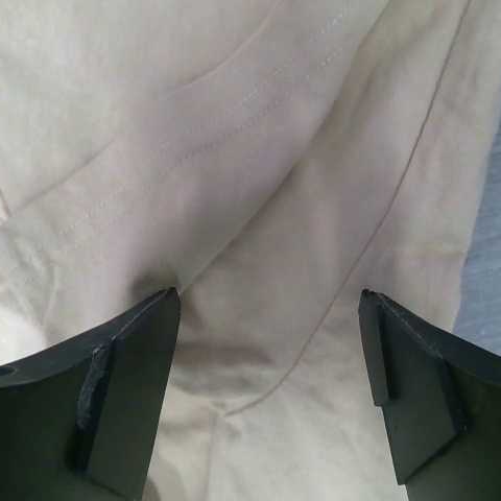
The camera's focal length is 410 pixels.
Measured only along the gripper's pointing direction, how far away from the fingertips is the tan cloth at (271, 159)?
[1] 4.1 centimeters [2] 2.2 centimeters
1
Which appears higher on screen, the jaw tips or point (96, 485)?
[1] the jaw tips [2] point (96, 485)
1
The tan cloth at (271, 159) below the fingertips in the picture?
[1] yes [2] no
2
